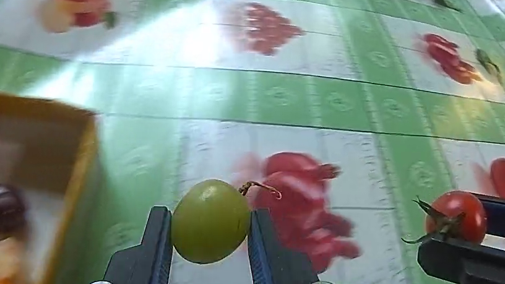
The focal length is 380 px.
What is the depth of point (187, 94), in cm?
29.0
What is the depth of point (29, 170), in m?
0.228
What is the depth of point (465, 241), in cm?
12.1
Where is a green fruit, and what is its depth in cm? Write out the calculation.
Pixel: (211, 218)
Opposite edges: (178, 253), (239, 192)
Span in the image = √((239 − 178)² + (253 − 192)²) = 86 px
True span ≈ 2.6 cm
Distance from the camera = focal length × true span / span in the image = 380 × 2.6 / 86 = 11.5 cm
